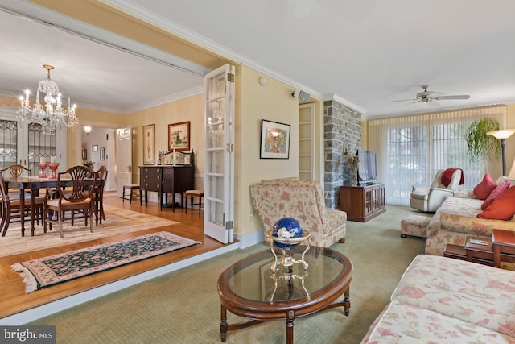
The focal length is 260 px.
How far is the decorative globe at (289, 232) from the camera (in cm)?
163.9
